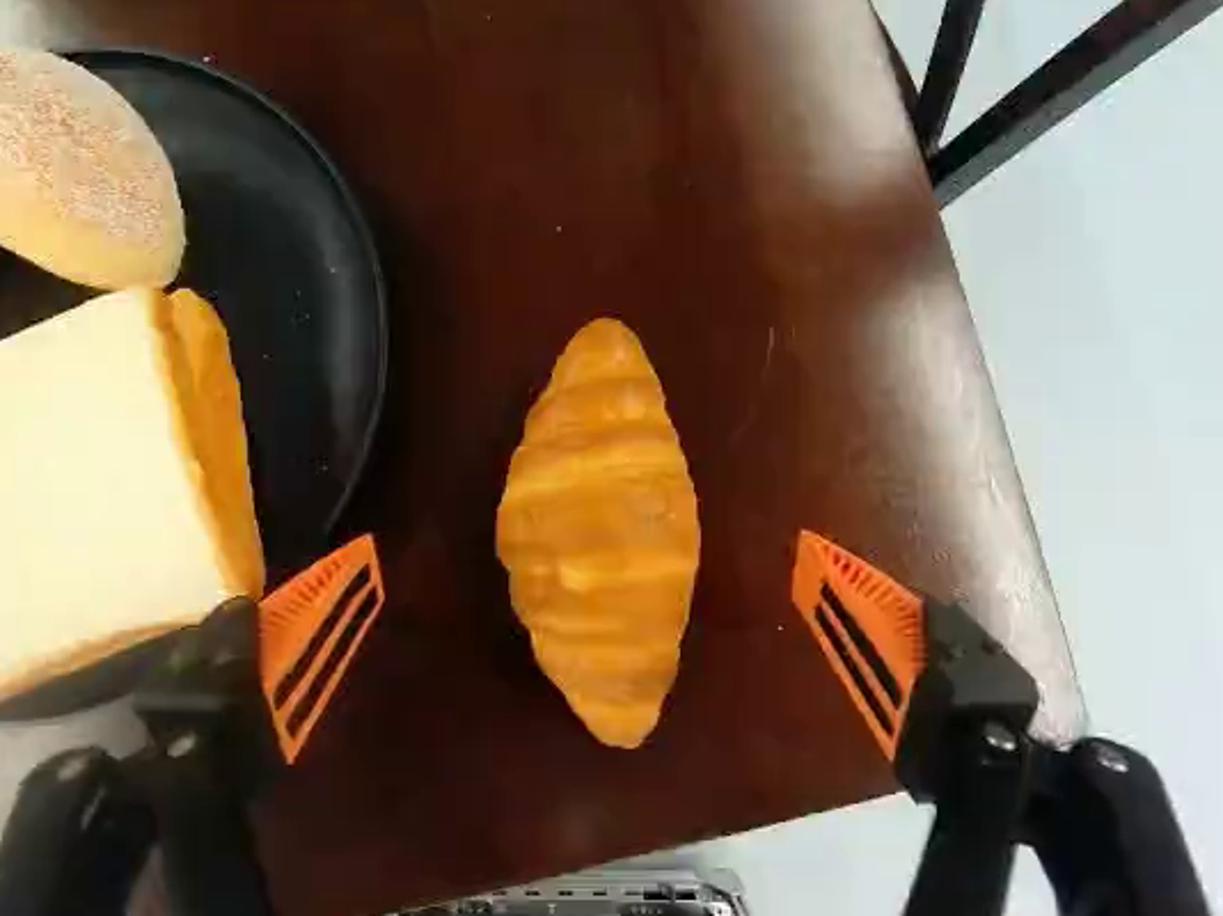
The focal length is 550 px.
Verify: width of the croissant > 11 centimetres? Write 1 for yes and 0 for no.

0

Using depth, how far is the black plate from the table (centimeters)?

11.7 centimetres

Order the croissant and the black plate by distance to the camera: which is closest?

the croissant

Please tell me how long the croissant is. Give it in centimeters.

14.2 centimetres

